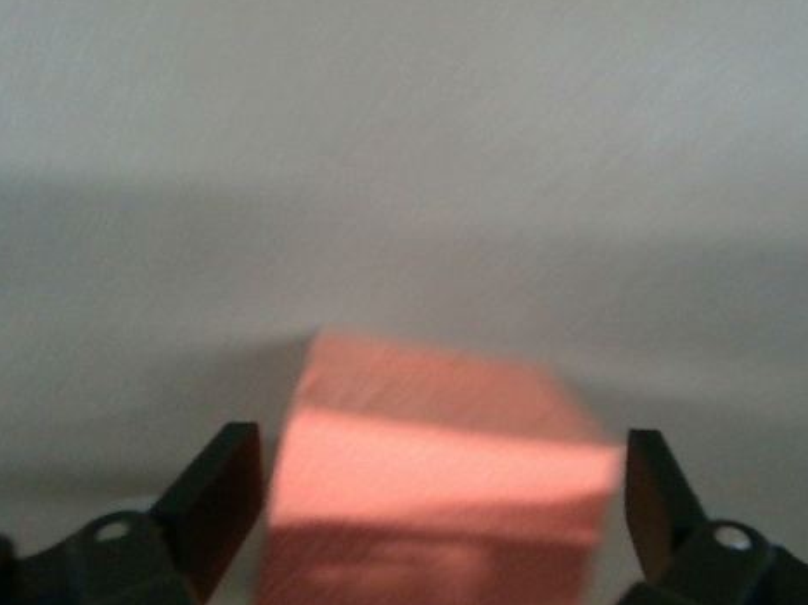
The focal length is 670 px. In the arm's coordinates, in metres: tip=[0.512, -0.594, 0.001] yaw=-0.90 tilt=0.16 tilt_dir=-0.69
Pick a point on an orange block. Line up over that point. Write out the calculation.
Orange block: pixel (429, 486)
Spot straight below the gripper: (444, 471)
Offset right in the image ≈ -0.006 m
Offset up in the image ≈ 0.014 m, ignoring height (the point only appears below the landing spot because of the viewpoint)
Image right, in the arm's axes = (cos(yaw), sin(yaw)) = (cos(-0.90), sin(-0.90)) = (0.622, -0.783)
Image up, in the arm's axes = (-sin(yaw), cos(yaw)) = (0.783, 0.622)
Move = offset right * image right + offset up * image up = -0.006 * (0.622, -0.783) + 0.014 * (0.783, 0.622) = (0.007, 0.013) m
New position = tip + move = (0.512, -0.594) + (0.007, 0.013) = (0.519, -0.581) m
Length of the move = sqrt(0.007^2 + 0.013^2) = 0.015 m
Lined up before moving (within 0.02 m)? 0.015 < 0.02, so yes
